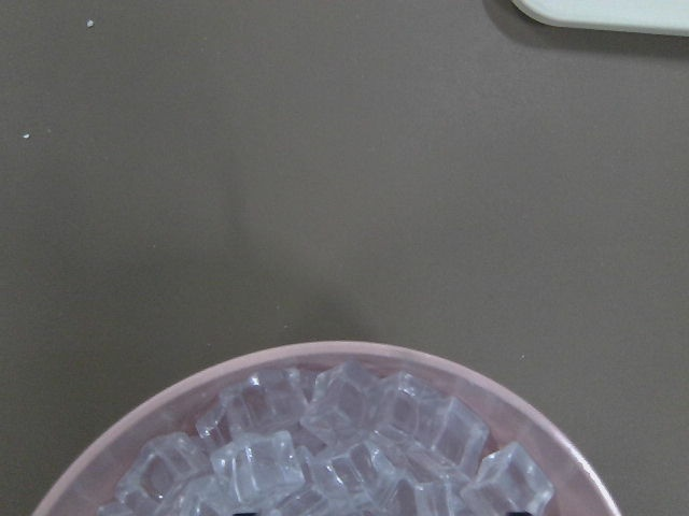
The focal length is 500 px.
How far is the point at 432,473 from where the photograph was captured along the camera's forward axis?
0.187m

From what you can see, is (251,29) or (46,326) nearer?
(46,326)

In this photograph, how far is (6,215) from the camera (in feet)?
0.770

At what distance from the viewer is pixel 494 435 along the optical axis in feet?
0.623

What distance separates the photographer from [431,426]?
0.186 m

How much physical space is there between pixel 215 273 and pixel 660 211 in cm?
23.8

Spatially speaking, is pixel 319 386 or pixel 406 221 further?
pixel 406 221

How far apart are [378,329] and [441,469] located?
79mm

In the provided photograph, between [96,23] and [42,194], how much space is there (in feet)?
0.292

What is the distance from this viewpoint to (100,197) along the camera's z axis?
24.0cm

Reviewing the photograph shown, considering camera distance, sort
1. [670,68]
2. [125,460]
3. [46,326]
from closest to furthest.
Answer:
[125,460] < [46,326] < [670,68]

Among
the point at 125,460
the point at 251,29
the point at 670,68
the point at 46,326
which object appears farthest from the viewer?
the point at 670,68

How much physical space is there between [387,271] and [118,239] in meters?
0.131

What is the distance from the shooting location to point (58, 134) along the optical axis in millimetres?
240

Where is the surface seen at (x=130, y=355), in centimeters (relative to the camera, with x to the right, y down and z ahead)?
(-10.1, 4.4, 23.6)

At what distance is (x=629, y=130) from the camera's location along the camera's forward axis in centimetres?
27.3

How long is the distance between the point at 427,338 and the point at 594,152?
0.136 metres

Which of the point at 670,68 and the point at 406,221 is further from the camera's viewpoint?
the point at 670,68

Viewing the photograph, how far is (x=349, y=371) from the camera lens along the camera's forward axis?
0.185m

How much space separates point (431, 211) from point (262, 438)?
0.139 metres

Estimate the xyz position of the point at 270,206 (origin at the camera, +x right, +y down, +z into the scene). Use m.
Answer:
(-0.037, -0.027, 0.249)

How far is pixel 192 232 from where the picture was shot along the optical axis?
243 mm

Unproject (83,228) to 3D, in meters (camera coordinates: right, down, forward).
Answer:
(-0.124, -0.015, 0.238)
